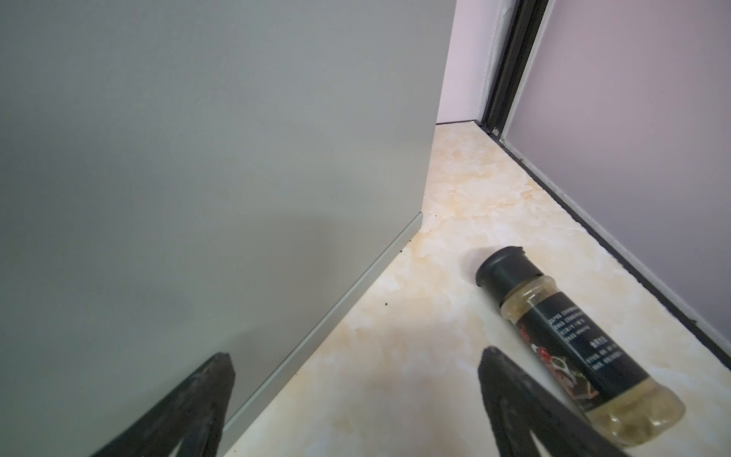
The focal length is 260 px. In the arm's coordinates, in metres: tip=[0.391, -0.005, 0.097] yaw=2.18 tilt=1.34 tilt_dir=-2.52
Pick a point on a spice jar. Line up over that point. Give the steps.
Spice jar: at (569, 344)
Spot straight below the gripper: (359, 428)
Gap right in the image ≈ 0.122 m
Gap up in the image ≈ 0.027 m
Image right, in the arm's axes = (cos(yaw), sin(yaw)) = (cos(2.18), sin(2.18)) = (-0.572, 0.820)
Image up, in the arm's axes = (-sin(yaw), cos(yaw)) = (-0.820, -0.572)
Move = gap right × image right + gap up × image up = 0.122 × (-0.572, 0.820) + 0.027 × (-0.820, -0.572) = (-0.092, 0.085) m
New position = tip + move = (0.391, -0.005) + (-0.092, 0.085) = (0.299, 0.080) m
Distance to move = √((-0.092)² + 0.085²) = 0.125 m
Lined up already (within 0.02 m)? 0.125 ≥ 0.02, so no
